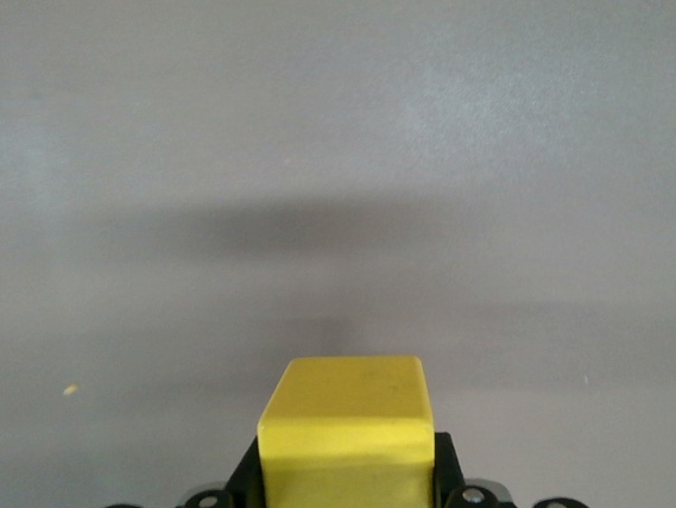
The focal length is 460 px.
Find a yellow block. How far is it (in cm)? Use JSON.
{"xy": [347, 421], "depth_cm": 12.7}
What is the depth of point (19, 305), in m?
0.272
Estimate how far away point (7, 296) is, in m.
0.271
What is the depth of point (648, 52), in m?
0.229
